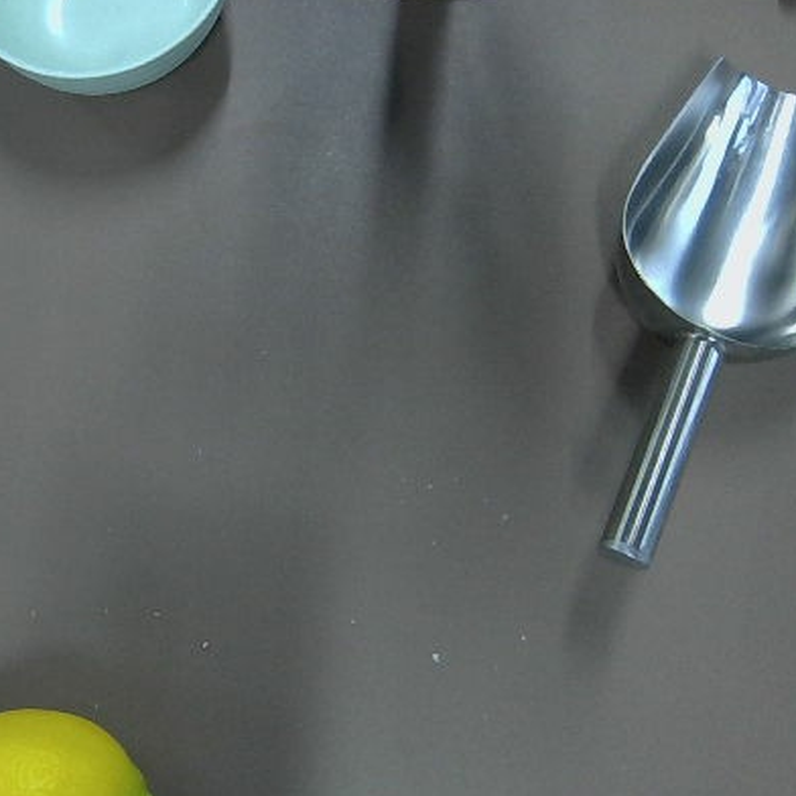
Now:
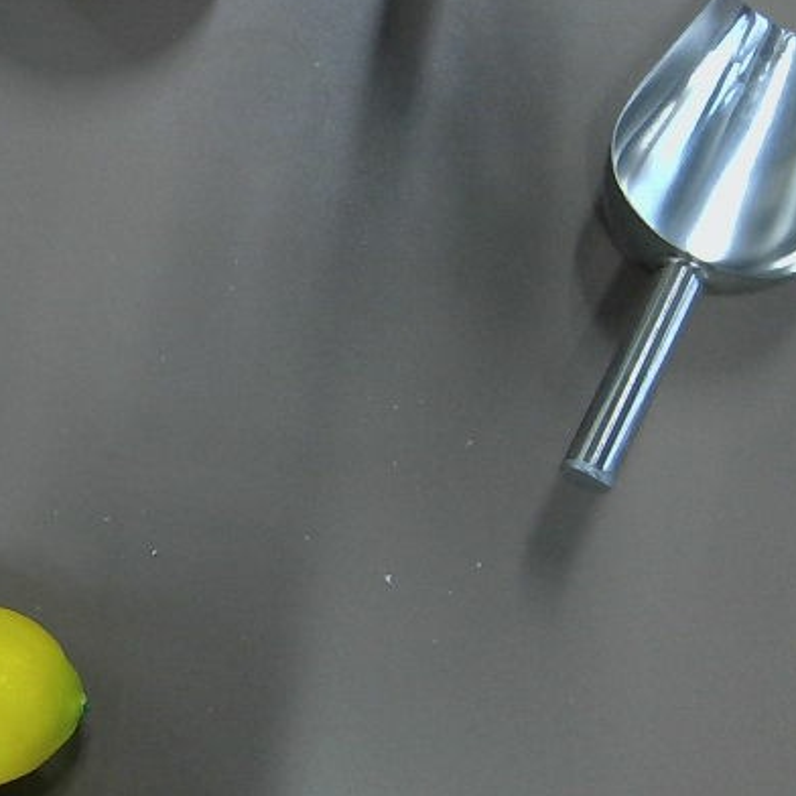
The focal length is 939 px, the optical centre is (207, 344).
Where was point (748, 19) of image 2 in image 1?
[747, 86]
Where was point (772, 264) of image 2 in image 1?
[786, 330]
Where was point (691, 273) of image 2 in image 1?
[709, 347]
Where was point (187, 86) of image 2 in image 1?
[204, 183]
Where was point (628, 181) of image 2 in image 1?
[640, 257]
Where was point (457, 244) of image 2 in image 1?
[478, 323]
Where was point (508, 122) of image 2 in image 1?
[518, 200]
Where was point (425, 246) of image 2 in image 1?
[447, 326]
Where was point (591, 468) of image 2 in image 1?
[629, 547]
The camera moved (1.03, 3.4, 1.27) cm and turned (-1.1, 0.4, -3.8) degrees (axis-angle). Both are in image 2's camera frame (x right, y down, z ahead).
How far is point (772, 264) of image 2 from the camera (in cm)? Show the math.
In image 1: (786, 330)
Lens distortion: small
Without the rotation = (786, 330) rotated by (1.1, -0.4, 3.8) degrees = (777, 350)
Parallax in y = 350 - 264 = 86 px
Pixels from centre = 350 - 344 = 6 px
Depth = (focal length · move down - pixels from centre · move ahead) / parallax = (939 · 3.4 - 6 · 1.27) / 86 = (3192.6 - 7.62) / 86 = 3184.98 / 86 = 37.0 cm
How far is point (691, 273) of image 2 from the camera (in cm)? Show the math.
In image 1: (709, 347)
Lens distortion: small
Without the rotation = (709, 347) rotated by (1.1, -0.4, 3.8) degrees = (700, 362)
Parallax in y = 362 - 273 = 89 px
Pixels from centre = 362 - 344 = 18 px
Depth = (focal length · move down - pixels from centre · move ahead) / parallax = (939 · 3.4 - 18 · 1.27) / 89 = (3192.6 - 22.86) / 89 = 3169.74 / 89 = 35.6 cm
